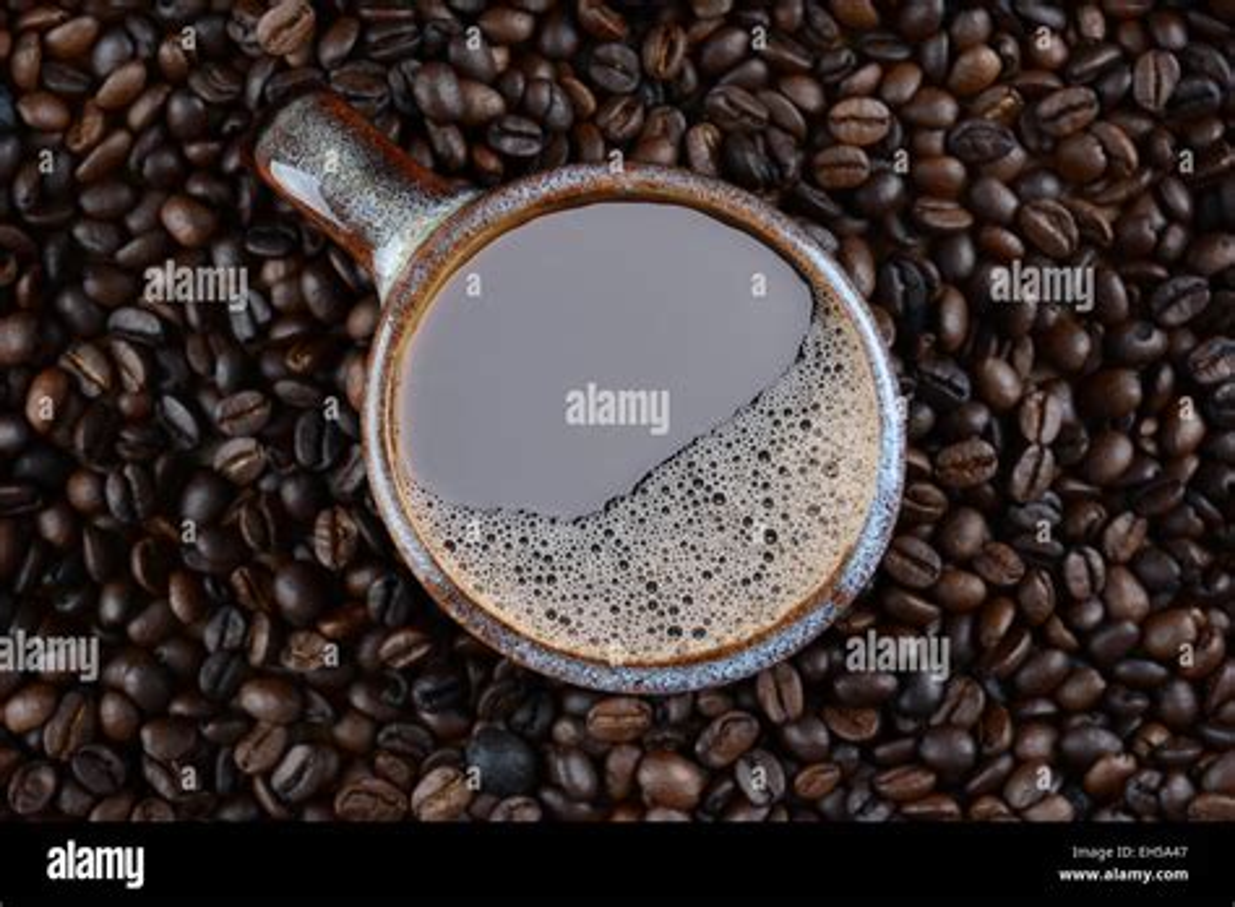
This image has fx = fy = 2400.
(1) Please tell me how long the coffee mug at x=699, y=499 is.
Solution: roughly 13.2 cm
(2) 4 cm wide hole, the mug handle pass or not
(Y/N)
Solution: Y
(3) Looking at this picture, how long is the ceramic mug at x=454, y=233?
Solution: roughly 13.0 cm
(4) Any idea how wide the ceramic mug at x=454, y=233 is?
Solution: roughly 8.1 cm
(5) how wide the coffee mug at x=699, y=499 is?
Solution: roughly 9.0 cm
